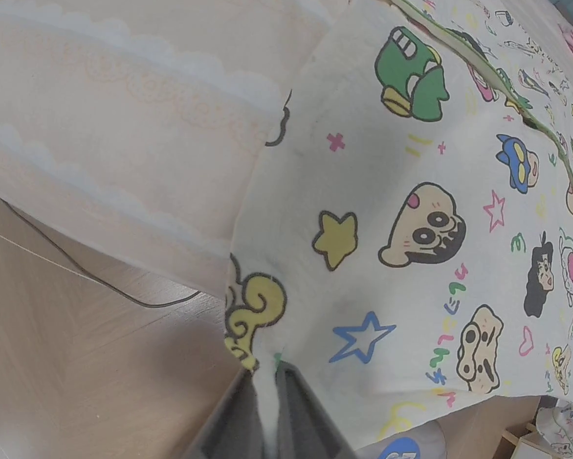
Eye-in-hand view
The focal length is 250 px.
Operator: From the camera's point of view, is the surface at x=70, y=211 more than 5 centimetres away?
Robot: yep
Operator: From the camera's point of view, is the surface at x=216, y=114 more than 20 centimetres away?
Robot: nope
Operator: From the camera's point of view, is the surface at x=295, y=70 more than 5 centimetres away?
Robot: yep
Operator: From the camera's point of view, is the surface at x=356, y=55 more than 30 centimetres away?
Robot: nope
